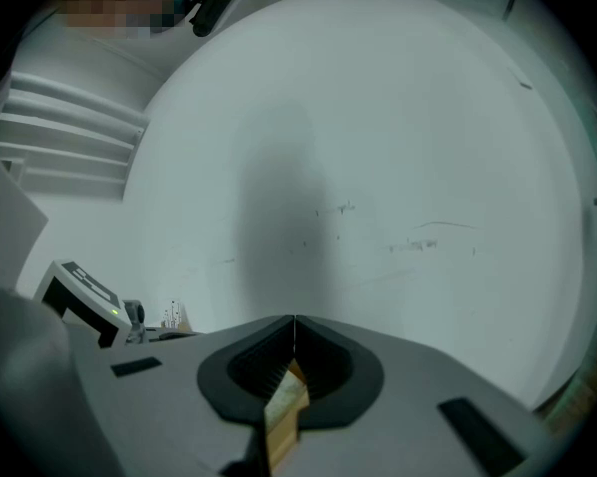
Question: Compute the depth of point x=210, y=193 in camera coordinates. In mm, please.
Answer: 343 mm.

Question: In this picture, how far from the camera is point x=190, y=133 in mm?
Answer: 381 mm.

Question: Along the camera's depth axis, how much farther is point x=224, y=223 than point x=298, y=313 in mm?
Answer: 53 mm.

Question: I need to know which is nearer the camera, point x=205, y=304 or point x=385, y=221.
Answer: Point x=385, y=221.

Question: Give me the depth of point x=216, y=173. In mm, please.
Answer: 336 mm.

